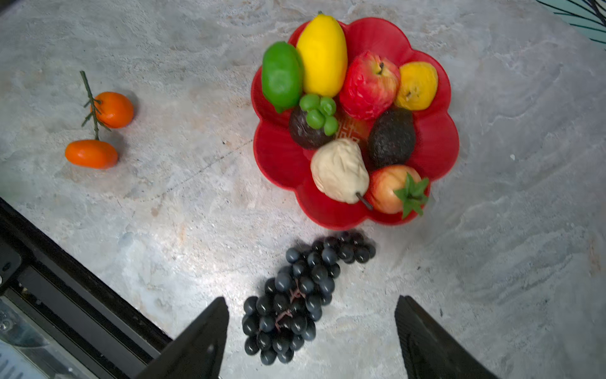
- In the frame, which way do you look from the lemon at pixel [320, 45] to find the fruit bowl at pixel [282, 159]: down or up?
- Down.
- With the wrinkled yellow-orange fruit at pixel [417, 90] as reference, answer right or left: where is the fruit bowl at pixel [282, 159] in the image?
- Left.
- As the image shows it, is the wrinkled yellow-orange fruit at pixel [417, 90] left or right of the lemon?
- Right.
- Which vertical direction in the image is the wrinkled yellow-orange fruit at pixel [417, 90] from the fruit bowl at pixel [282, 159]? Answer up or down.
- Up.
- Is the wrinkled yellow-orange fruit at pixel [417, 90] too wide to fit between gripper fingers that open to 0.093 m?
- No.
